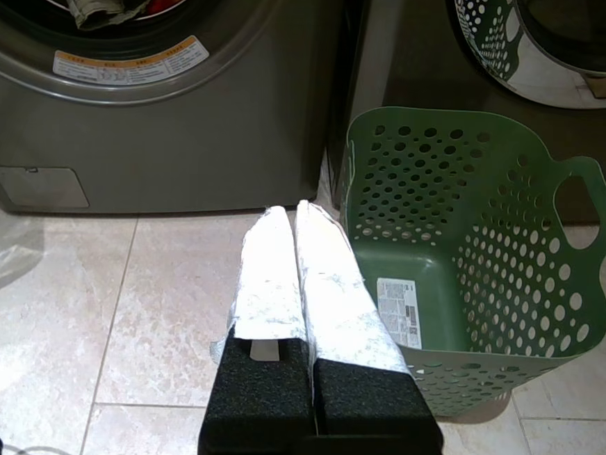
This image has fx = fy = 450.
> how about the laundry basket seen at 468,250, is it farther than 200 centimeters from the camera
Nope.
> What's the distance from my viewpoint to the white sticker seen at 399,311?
I'd estimate 82.2 centimeters.
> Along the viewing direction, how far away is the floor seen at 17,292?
The depth is 77.4 centimeters.
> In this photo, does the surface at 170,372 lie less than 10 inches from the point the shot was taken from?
Nope.
